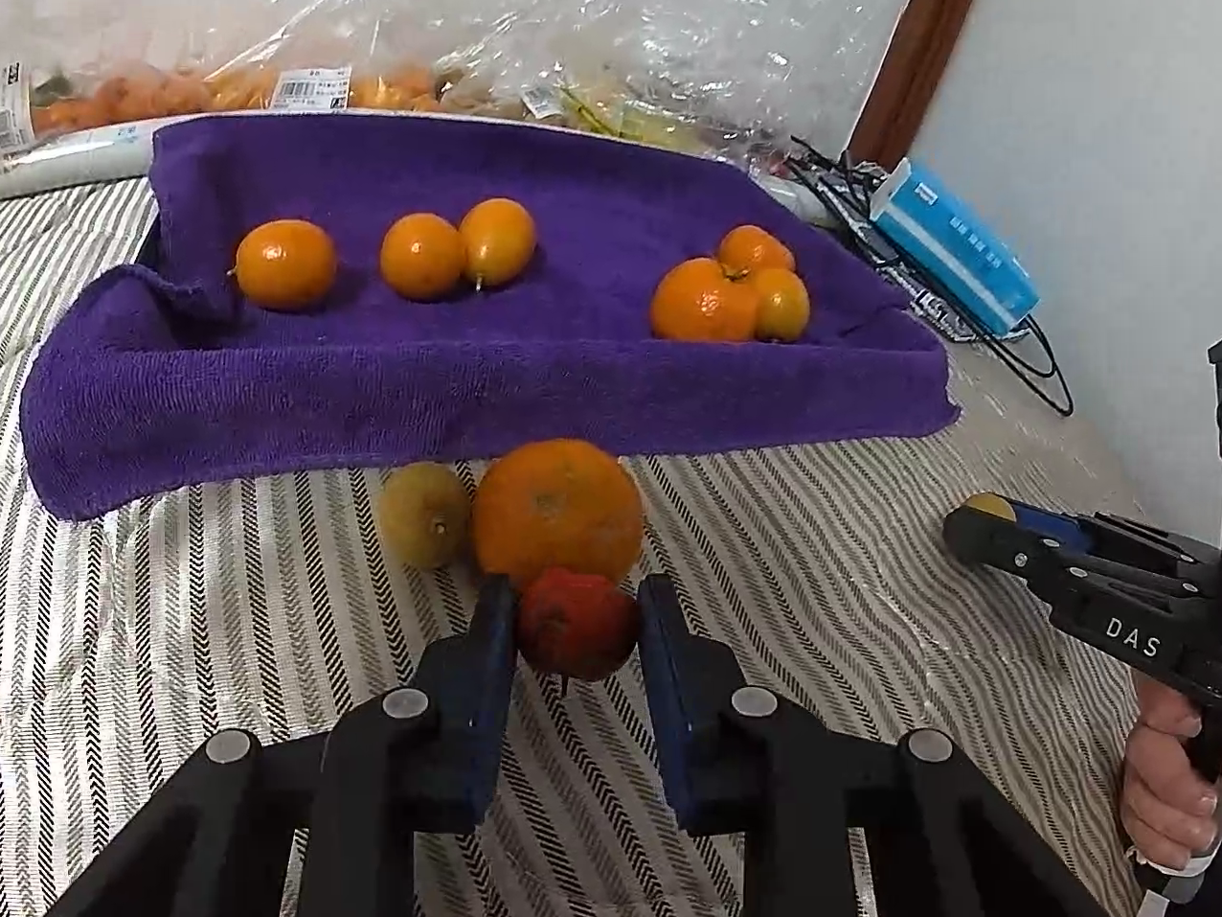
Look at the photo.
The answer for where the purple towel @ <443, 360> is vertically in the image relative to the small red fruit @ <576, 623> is up.
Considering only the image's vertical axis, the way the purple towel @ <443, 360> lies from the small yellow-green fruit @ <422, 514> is up.
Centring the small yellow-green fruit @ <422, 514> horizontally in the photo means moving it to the right.
